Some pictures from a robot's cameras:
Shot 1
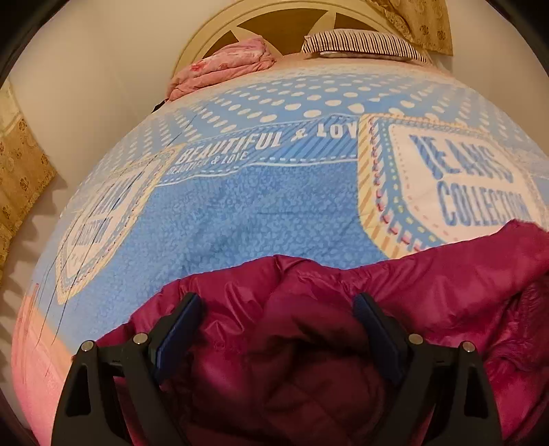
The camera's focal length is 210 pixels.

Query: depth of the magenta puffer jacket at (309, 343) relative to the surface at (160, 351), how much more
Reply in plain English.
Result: Looks like 2.6 cm.
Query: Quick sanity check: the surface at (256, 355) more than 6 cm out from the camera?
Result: yes
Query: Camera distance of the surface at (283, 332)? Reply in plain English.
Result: 8.6 cm or so.
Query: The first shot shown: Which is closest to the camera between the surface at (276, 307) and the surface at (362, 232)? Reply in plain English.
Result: The nearer one is the surface at (276, 307).
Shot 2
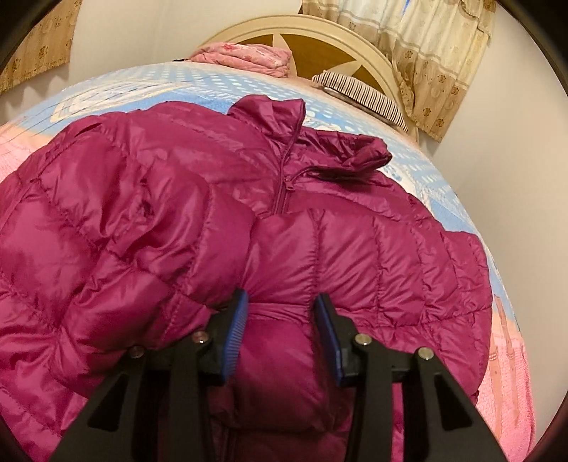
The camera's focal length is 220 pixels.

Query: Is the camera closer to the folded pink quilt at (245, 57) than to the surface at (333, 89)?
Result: yes
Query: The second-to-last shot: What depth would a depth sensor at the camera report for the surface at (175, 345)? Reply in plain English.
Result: Depth: 7.1 cm.
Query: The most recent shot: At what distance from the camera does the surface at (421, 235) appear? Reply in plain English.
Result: Approximately 17.0 cm.
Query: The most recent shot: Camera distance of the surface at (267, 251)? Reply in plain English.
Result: The camera is 12.0 cm from the surface at (267, 251).
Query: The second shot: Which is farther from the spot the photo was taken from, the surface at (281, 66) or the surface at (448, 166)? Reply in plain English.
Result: That's the surface at (448, 166).
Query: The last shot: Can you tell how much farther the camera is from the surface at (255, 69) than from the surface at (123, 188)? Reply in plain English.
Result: Just about 79.1 cm.
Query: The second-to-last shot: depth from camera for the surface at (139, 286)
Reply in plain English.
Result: Around 16.5 cm.
